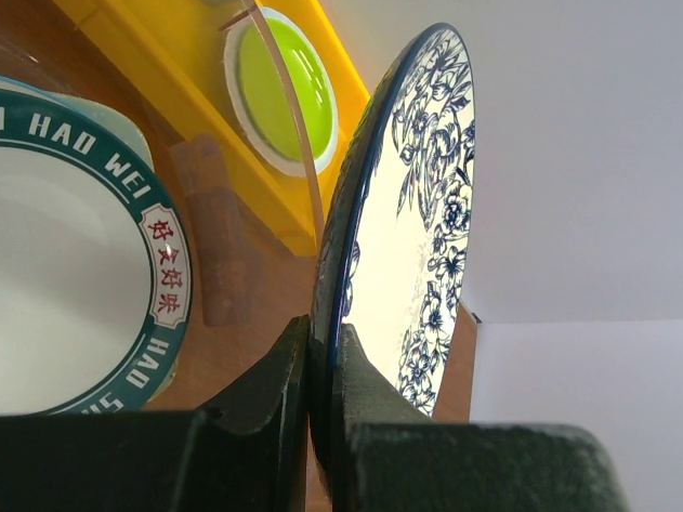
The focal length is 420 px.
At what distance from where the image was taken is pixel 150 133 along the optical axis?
0.333 metres

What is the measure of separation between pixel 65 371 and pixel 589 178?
67.4 centimetres

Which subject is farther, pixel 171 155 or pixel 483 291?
pixel 483 291

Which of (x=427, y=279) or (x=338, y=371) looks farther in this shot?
(x=427, y=279)

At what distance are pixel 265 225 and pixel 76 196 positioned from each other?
22.3cm

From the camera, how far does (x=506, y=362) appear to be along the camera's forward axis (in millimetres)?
1032

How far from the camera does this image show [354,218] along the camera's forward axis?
10.5 cm

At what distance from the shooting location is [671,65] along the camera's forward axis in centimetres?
45.8

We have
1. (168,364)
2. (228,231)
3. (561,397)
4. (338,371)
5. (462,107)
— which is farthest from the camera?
(561,397)

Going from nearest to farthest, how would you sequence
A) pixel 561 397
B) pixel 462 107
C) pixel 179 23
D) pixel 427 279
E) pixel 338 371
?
pixel 338 371
pixel 462 107
pixel 427 279
pixel 179 23
pixel 561 397

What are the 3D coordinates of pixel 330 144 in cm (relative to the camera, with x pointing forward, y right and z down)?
(51.4, -1.3, -13.6)

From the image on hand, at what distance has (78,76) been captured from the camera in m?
0.317

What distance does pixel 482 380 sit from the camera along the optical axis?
1.040 meters

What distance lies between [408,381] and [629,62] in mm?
461

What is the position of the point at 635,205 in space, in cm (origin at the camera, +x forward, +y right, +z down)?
(64.1, 45.7, -7.9)

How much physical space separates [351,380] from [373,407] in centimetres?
1.6

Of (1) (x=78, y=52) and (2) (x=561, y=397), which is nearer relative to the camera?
(1) (x=78, y=52)

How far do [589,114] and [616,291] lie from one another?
0.477 metres

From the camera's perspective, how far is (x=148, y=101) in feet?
1.160

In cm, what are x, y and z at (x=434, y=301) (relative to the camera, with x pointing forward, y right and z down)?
(27.5, 6.1, 3.0)

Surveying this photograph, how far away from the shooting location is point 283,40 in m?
0.461

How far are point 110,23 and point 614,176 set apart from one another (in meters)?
0.642

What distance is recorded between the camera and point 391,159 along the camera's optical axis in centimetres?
17.5
